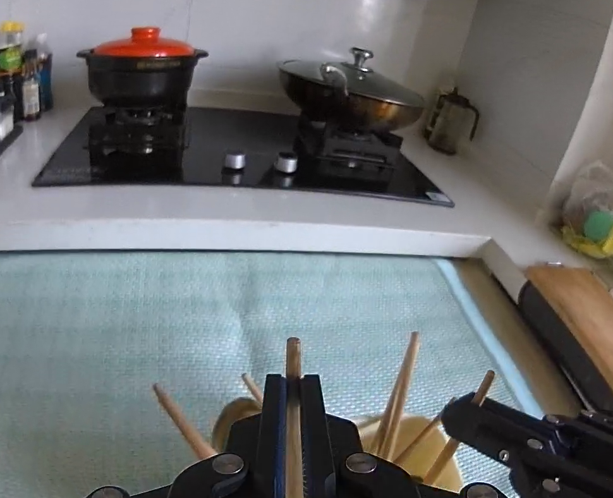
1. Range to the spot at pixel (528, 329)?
571 millimetres from the camera.
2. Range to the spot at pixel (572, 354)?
464 millimetres from the camera.
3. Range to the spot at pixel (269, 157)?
718 millimetres from the camera.
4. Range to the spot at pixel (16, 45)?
614 millimetres from the camera.
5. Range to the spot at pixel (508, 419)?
142 millimetres from the camera.
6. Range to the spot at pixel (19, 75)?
651 millimetres from the camera.
